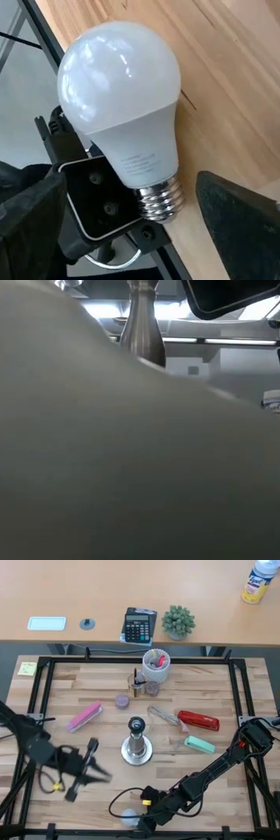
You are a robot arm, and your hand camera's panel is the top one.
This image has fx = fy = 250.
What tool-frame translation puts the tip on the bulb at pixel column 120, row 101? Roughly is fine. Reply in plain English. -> 1 centimetre to the left, 3 centimetres up and 0 centimetres back from the fingertips.
